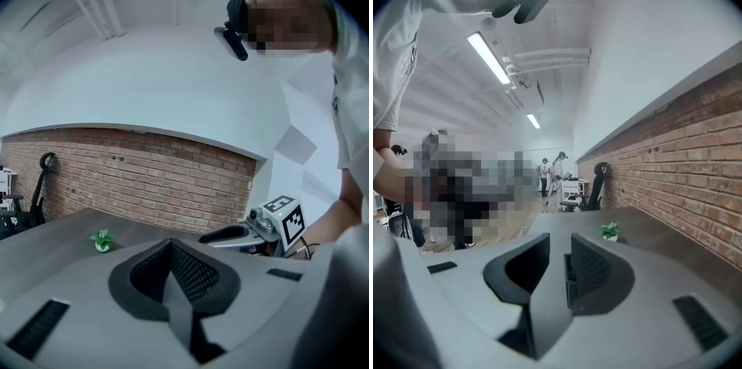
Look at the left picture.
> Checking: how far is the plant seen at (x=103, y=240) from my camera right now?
330 mm
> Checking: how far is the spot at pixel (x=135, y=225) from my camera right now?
687 mm
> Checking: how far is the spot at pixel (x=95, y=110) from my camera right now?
557 mm
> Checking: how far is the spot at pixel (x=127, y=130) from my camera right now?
705 mm
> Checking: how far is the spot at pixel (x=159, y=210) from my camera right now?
778 mm
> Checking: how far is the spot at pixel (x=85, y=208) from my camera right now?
668 mm
